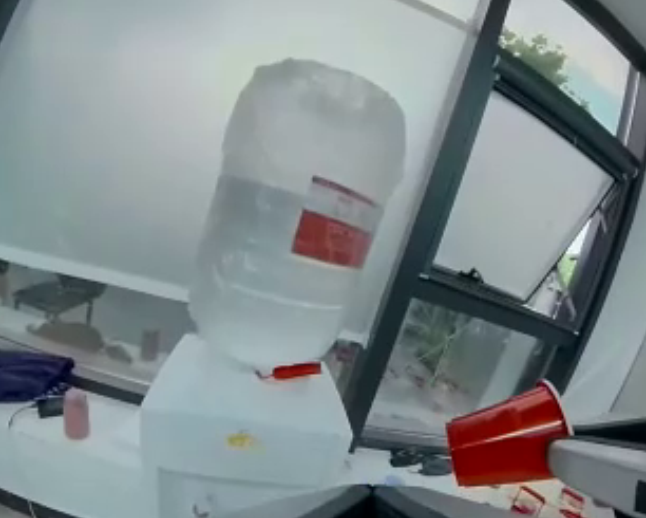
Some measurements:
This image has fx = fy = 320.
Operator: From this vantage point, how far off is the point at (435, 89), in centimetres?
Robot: 101.5
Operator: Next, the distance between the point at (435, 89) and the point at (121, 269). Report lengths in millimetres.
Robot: 1186
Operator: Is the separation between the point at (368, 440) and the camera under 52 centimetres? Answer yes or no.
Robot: No.
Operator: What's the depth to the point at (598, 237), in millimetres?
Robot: 1153
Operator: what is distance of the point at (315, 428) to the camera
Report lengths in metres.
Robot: 0.402
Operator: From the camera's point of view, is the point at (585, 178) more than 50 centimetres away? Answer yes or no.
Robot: Yes.
